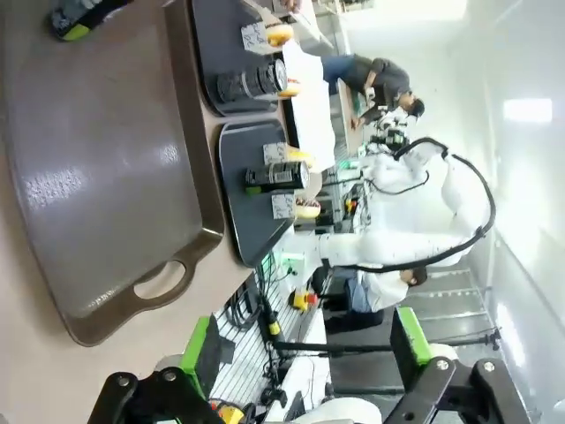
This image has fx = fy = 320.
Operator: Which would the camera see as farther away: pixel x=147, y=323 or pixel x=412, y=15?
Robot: pixel x=412, y=15
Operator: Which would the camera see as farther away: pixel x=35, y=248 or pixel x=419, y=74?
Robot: pixel x=419, y=74
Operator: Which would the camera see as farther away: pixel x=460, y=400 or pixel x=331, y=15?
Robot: pixel x=331, y=15
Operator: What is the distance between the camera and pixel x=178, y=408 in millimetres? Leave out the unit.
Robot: 76
